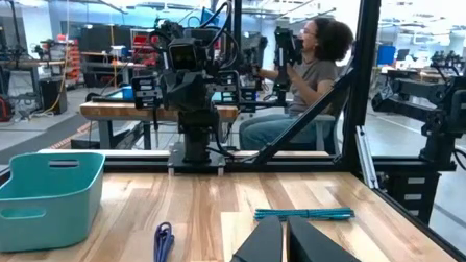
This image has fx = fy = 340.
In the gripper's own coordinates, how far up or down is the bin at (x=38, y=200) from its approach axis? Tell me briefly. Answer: The gripper should go 0.112 meters down.
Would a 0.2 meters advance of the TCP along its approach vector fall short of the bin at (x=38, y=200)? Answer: yes
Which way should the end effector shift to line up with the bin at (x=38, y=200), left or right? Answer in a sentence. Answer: To grasp the bin at (x=38, y=200), the jaws have to slide left.
